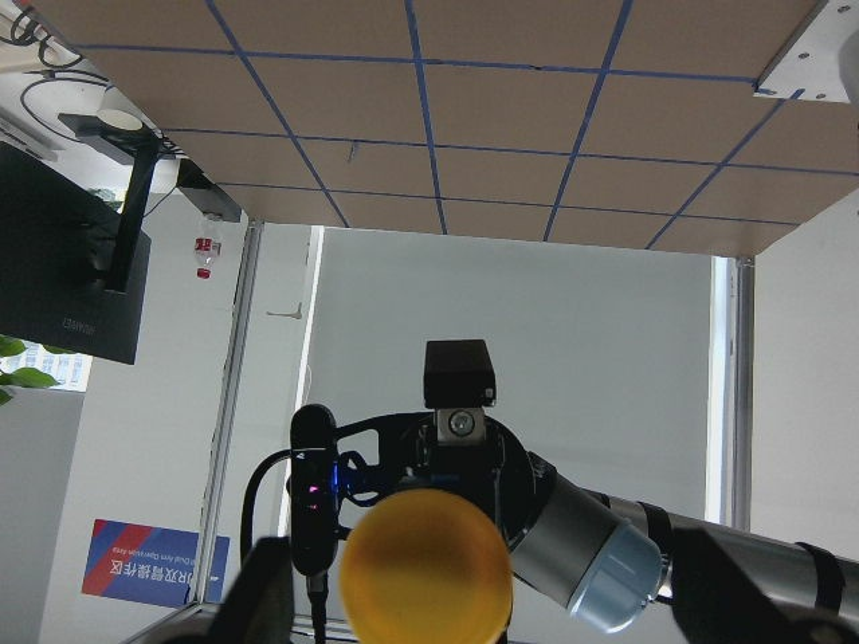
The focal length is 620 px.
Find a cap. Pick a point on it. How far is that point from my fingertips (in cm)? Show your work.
Where the fingertips would meet: pixel (478, 546), depth ~ 16.0 cm
Cap: pixel (424, 569), depth ~ 17.6 cm
Forward = object depth - fingertip depth = 17.6 - 16.0 = 1.6 cm
Right of the fingertips ~ -1.4 cm
Down from the fingertips ~ 1.2 cm
Straight-line distance = sqrt(forward**2 + right**2 + down**2) = sqrt(1.6**2 + (-1.4)**2 + 1.2**2) = 2.4 cm
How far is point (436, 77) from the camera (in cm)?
84.9
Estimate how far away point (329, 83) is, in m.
0.89
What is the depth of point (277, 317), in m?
2.64
